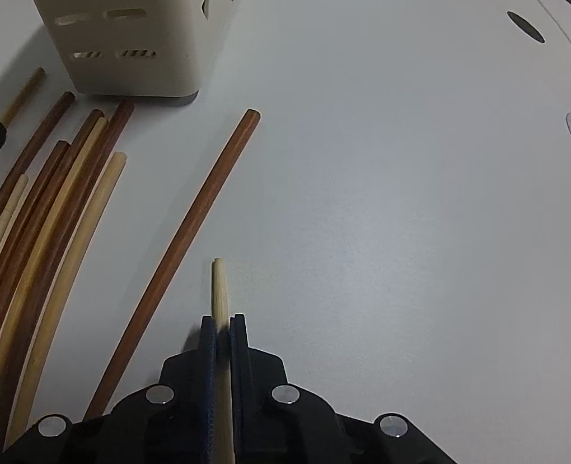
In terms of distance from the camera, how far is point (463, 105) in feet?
0.708

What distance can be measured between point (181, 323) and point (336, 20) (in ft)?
0.801

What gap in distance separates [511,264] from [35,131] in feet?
0.941

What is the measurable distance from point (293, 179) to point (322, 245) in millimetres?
36

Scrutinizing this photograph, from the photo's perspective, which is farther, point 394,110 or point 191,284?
point 394,110

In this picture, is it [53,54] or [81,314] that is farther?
[53,54]

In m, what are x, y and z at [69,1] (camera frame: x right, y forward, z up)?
(-0.083, 0.097, 0.098)

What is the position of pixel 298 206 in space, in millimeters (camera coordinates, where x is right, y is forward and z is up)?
(6, 164, 12)

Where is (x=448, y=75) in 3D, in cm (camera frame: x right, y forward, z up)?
(13.0, 22.7, 12.0)

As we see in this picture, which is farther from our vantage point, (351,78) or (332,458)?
(351,78)

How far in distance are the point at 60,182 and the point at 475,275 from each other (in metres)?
0.221

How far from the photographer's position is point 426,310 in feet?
0.504

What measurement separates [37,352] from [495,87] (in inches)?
14.17

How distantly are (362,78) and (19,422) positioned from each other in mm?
273

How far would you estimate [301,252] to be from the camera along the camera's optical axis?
156 mm

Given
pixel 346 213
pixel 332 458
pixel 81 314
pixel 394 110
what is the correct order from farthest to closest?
1. pixel 394 110
2. pixel 346 213
3. pixel 81 314
4. pixel 332 458

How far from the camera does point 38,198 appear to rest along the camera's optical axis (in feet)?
0.465

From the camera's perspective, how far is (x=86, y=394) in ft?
0.372

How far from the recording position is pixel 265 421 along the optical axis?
2.94 inches

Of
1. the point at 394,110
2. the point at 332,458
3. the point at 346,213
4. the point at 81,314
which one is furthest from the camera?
the point at 394,110

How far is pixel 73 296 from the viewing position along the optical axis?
0.128m

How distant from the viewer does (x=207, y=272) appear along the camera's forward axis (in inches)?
5.71

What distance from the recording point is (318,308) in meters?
0.148
